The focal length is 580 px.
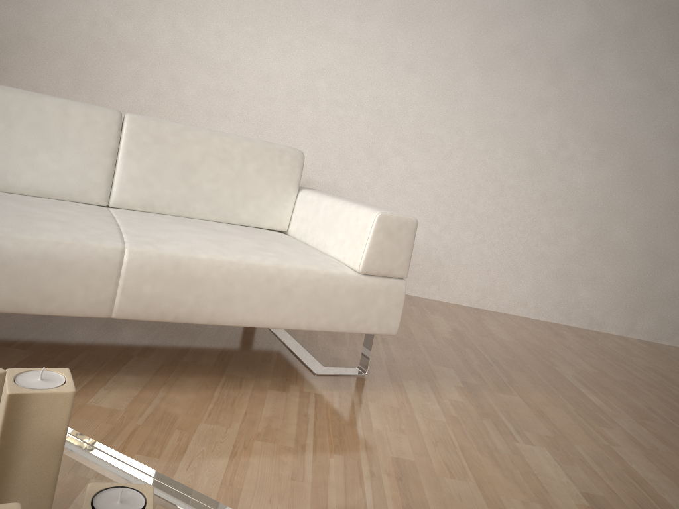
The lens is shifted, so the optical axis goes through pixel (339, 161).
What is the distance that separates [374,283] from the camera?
1828 millimetres

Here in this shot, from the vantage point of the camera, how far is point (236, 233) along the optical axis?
1.96 metres

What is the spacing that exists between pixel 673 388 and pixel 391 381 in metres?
1.52

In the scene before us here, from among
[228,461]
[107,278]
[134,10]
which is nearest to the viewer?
[228,461]

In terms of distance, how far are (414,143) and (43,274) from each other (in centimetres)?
258

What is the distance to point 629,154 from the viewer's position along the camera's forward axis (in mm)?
3693

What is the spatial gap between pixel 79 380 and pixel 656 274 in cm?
346

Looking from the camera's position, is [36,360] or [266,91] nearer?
[36,360]

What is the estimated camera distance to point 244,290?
1.63 metres

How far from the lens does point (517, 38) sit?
3684 millimetres

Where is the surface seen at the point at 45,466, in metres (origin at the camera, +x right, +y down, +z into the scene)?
(-0.31, 0.33, 0.62)

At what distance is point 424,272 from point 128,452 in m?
2.61

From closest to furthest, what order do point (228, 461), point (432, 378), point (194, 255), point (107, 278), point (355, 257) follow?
point (228, 461) → point (107, 278) → point (194, 255) → point (355, 257) → point (432, 378)

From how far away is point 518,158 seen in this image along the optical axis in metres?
3.67

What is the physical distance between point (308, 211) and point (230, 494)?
118 centimetres

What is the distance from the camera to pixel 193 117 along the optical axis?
362 centimetres

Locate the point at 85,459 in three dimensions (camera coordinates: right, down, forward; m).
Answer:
(-0.33, 0.38, 0.74)

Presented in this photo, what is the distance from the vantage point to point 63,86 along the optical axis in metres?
3.61

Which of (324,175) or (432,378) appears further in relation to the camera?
(324,175)

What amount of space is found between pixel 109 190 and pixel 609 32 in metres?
3.16

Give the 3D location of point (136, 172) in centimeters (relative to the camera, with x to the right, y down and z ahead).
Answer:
(-73, 4, 208)

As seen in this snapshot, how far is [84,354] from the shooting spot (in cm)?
171

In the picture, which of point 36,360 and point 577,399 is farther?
point 577,399
